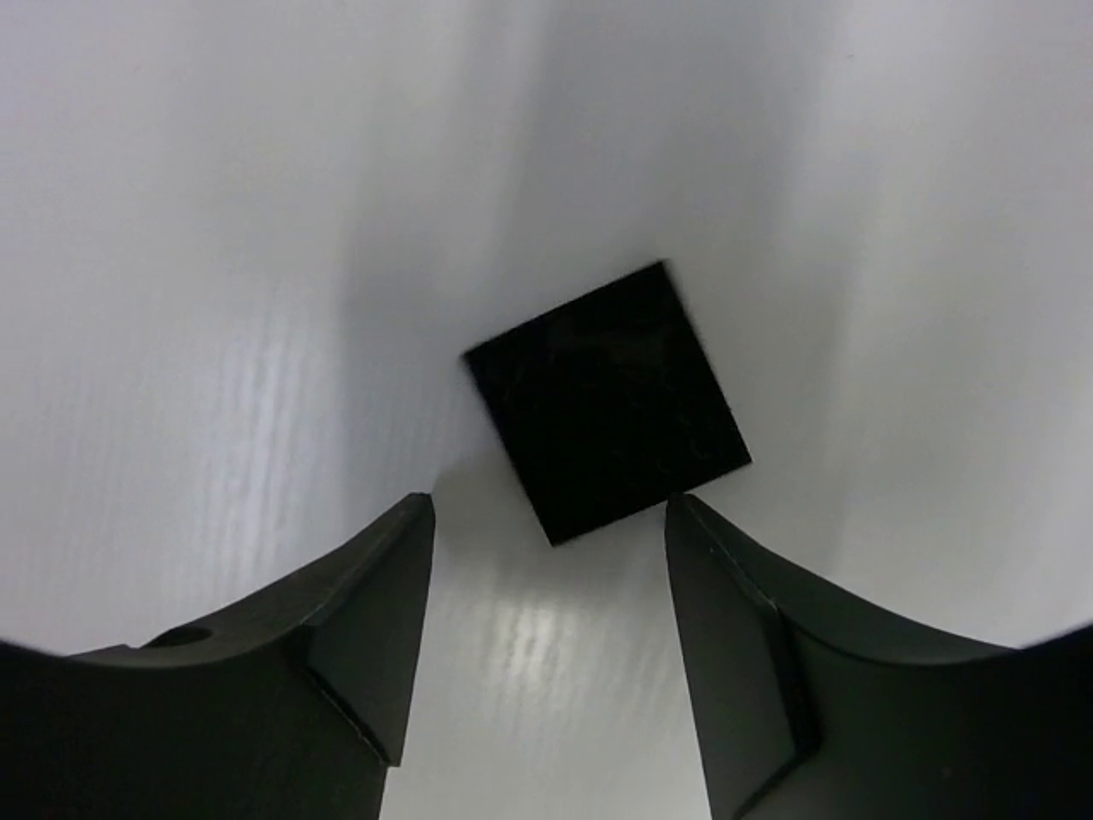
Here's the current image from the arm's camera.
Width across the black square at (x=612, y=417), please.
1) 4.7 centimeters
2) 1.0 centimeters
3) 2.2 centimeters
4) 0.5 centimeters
1)
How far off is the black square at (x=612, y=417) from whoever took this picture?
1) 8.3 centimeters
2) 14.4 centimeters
2)
